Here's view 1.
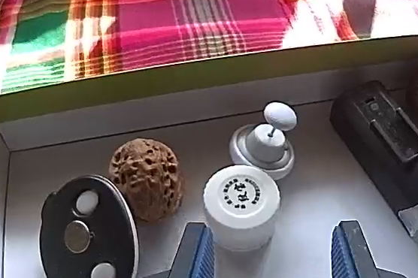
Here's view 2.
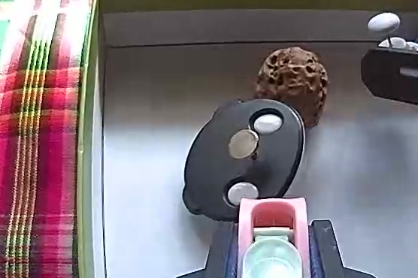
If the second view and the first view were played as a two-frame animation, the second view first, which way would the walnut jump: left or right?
Left
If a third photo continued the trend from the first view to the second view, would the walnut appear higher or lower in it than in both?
Higher
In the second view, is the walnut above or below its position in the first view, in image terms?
Above
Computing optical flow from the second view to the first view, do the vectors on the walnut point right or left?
Left
